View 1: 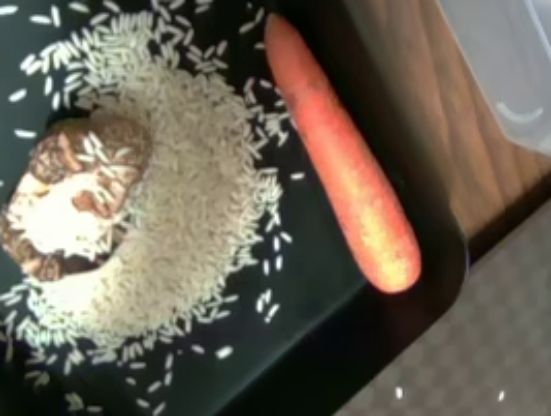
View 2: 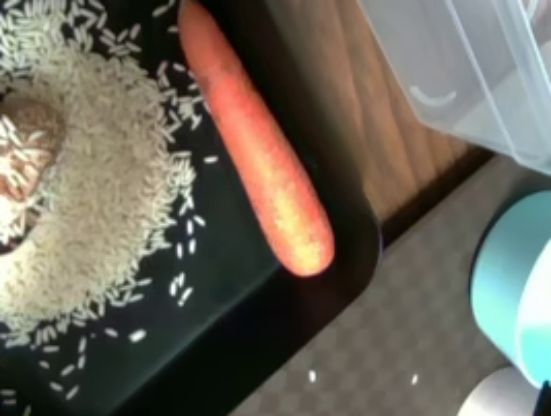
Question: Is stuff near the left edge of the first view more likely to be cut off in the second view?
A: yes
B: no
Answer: A

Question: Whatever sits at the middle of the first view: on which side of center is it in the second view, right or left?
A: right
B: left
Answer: B

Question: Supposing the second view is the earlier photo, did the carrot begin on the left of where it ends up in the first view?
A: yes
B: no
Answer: A

